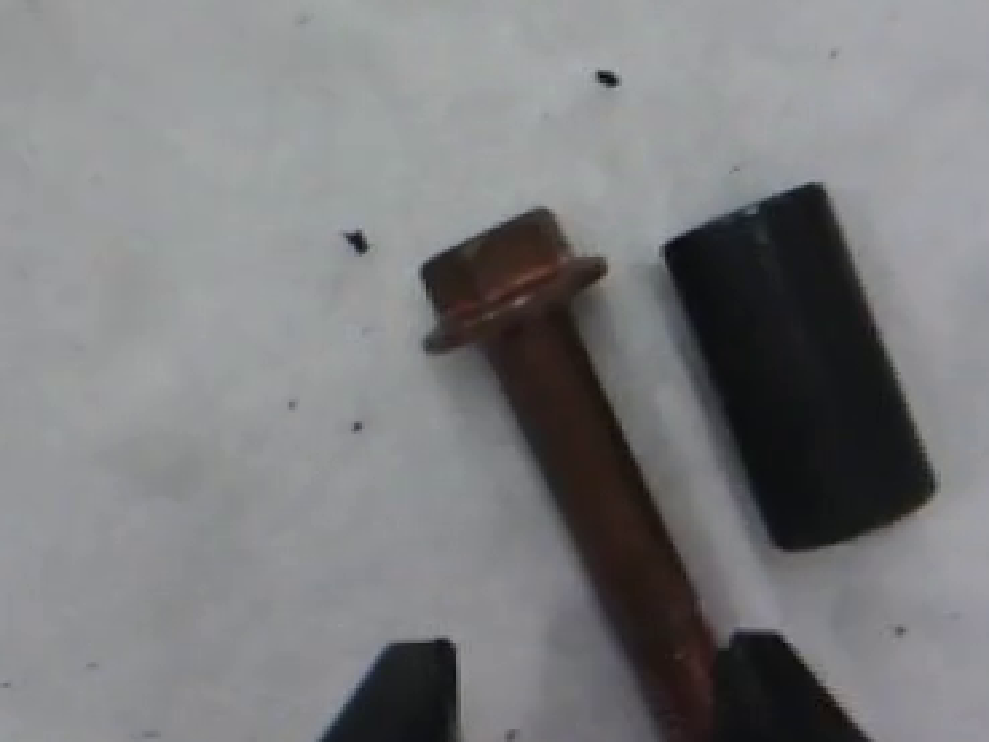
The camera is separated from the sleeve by 12.8 cm.
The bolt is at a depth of 13.0 cm.
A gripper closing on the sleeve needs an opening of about 1.7 cm.
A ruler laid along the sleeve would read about 3.4 cm.
